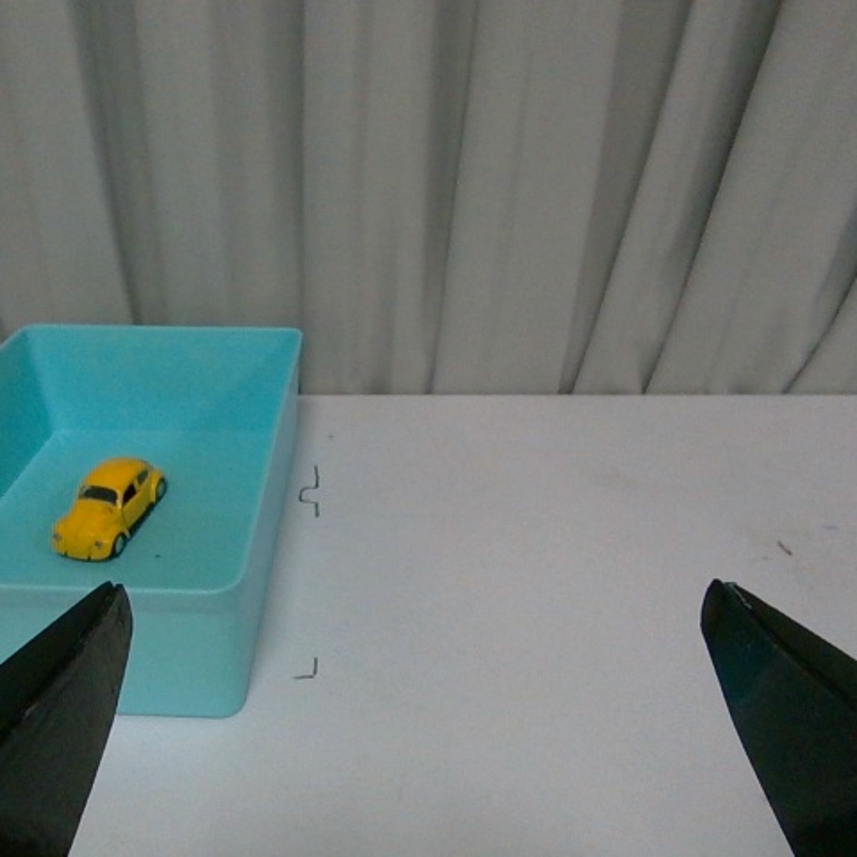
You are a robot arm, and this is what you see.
If the gripper fingers can only open to 7 cm, is the toy narrow enough to fit between them? Yes
Keeping the camera still, which direction would the toy have to move to be centred left-to-right in the image? Answer left or right. Right
